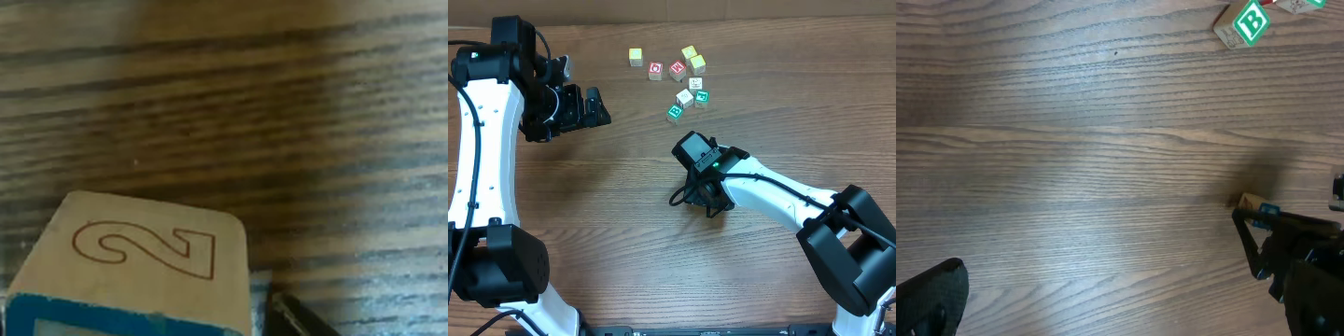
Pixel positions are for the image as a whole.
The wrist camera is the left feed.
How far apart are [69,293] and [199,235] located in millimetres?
24

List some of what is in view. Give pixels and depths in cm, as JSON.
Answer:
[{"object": "wooden block", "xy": [132, 262], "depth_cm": 7.8}]

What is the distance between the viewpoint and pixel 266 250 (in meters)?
0.098

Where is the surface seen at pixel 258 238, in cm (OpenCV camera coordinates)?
(0.5, 1.2, 9.7)

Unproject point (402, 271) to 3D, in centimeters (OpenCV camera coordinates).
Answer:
(2.8, 1.7, 9.9)

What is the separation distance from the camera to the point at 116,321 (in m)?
0.070

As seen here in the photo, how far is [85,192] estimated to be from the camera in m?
0.094

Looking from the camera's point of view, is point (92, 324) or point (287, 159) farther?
point (287, 159)

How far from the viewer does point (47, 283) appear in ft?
0.234

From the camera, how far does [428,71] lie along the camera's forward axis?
0.087 metres

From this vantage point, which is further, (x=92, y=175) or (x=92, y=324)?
(x=92, y=175)

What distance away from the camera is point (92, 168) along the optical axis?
0.092 meters

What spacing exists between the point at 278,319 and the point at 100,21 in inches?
2.11

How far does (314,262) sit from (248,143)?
0.077 feet

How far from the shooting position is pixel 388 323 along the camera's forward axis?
102mm

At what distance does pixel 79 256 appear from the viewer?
7.8 cm

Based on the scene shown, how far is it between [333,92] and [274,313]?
36 mm
